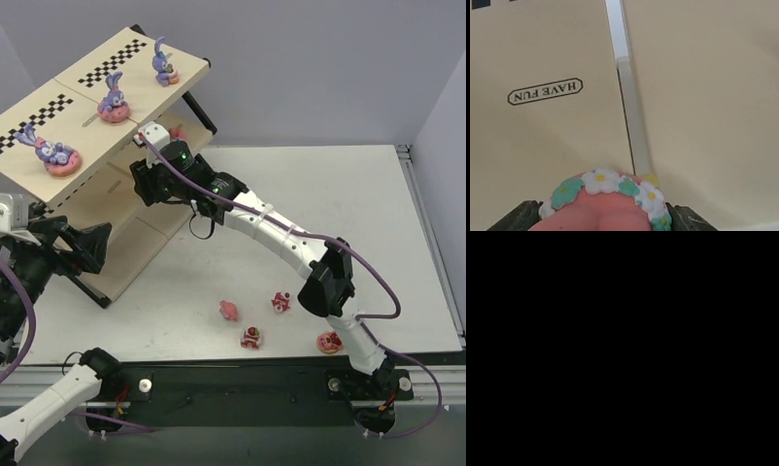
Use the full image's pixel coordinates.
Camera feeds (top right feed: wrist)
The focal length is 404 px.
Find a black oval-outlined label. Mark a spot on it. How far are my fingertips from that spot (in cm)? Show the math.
Where the fingertips would meet: pixel (599, 192), depth ≈ 14.9 cm
Black oval-outlined label: pixel (545, 91), depth ≈ 21.7 cm
Forward = object depth - fingertip depth = 21.7 - 14.9 = 6.8 cm
Right of the fingertips ≈ -3.0 cm
Down from the fingertips ≈ -4.6 cm
Distance = √(forward² + right² + down²) = √(6.8² + (-3.0)² + (-4.6)²) = 8.7 cm
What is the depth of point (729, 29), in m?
0.221
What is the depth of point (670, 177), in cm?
18.8
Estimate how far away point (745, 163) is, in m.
0.187
